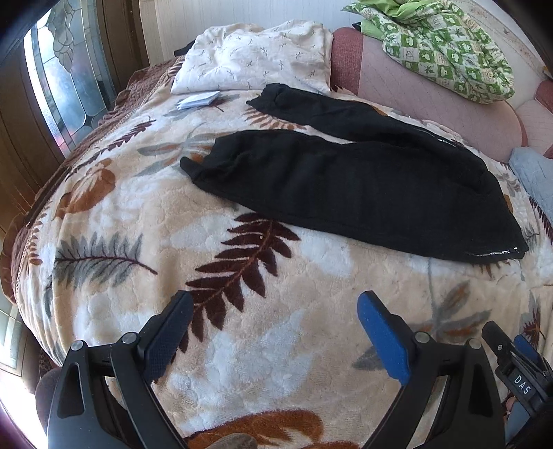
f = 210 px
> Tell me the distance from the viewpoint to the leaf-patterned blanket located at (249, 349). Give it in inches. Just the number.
5.3
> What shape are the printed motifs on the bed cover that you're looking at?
Leaf-shaped, many of them fern-like
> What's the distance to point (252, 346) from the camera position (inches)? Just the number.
5.4
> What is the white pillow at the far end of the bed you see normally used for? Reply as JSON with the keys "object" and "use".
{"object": "white pillow", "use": "supporting the head while sleeping or resting"}
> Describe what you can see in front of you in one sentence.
A pair of black pants lies spread out on a bed with a leaf-patterned cover, with pillows and a green-and-white cloth at the far end and two black grippers in the foreground.
